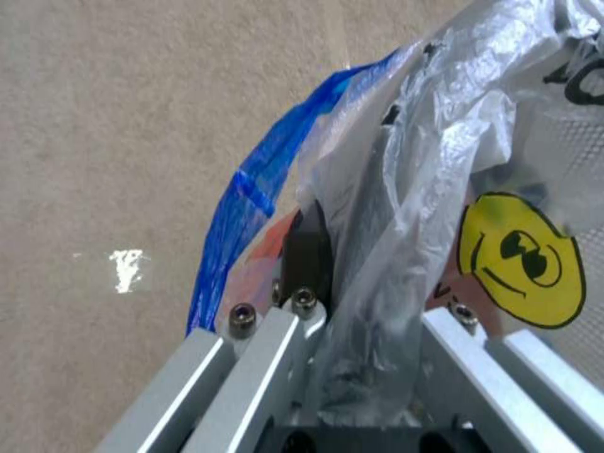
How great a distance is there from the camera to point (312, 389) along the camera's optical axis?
10.0cm

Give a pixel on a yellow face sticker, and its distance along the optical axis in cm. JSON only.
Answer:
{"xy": [520, 262], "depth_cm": 17.2}

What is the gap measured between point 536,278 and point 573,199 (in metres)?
0.04

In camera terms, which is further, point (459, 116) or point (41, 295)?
point (41, 295)

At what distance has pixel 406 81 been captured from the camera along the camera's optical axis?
0.355 ft

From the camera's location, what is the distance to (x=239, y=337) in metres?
0.09

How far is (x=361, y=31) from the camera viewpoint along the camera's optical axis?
63.1 centimetres

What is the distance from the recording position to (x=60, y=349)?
1.167 feet

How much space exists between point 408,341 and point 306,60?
0.54 m

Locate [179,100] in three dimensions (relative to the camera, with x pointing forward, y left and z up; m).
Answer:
(0.470, 0.187, 0.142)

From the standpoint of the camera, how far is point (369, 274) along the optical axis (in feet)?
0.32

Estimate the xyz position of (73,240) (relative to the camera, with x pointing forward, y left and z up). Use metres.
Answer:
(0.383, 0.287, -0.016)

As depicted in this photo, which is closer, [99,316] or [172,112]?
[99,316]

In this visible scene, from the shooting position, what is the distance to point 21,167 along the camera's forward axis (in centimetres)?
38.3

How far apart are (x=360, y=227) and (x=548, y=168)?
105 millimetres

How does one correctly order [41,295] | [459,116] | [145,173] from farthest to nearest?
[145,173] > [41,295] > [459,116]

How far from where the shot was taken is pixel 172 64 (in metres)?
0.48

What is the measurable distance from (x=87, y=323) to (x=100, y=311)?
0.056ft

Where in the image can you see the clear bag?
(402, 207)
